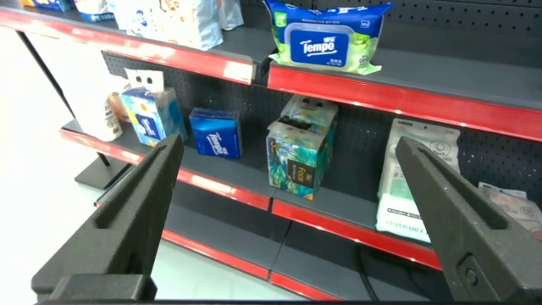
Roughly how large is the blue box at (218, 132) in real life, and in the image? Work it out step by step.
True span ≈ 14.4 cm
Endpoints: (192, 130), (240, 135)
Span in pixels = sqrt((240 - 192)^2 + (135 - 130)^2) = 48 px
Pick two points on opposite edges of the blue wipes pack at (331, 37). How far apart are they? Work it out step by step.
True span ≈ 16.7 cm
Endpoints: (274, 36), (378, 38)
Span in pixels = sqrt((378 - 274)^2 + (38 - 36)^2) = 104 px
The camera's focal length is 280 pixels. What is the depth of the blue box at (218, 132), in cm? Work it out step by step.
Depth = focal length * true span / span in pixels = 280 * 14.4 / 48 = 84.0 cm
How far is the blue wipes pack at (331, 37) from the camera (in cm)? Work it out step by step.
Depth = focal length * true span / span in pixels = 280 * 16.7 / 104 = 45.0 cm
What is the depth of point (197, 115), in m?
0.808
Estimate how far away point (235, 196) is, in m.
0.803
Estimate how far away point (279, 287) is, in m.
1.026
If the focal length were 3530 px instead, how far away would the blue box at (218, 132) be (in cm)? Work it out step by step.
Depth = focal length * true span / span in pixels = 3530 * 14.4 / 48 = 1059.0 cm
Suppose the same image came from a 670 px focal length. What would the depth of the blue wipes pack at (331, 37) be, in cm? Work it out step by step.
Depth = focal length * true span / span in pixels = 670 * 16.7 / 104 = 107.6 cm
